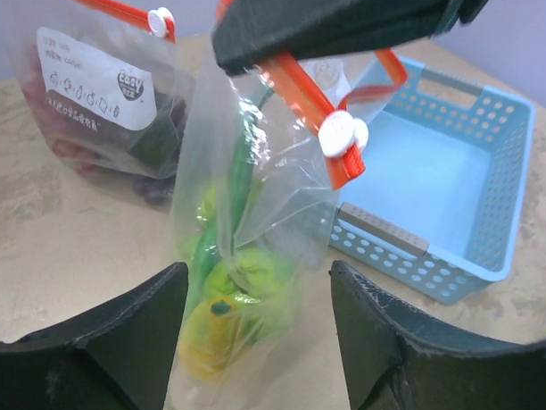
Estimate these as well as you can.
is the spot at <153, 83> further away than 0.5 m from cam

No.

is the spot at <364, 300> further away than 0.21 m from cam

No.

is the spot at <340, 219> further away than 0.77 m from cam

No.

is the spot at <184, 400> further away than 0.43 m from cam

No.

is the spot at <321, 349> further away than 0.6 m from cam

No.

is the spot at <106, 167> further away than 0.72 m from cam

No.

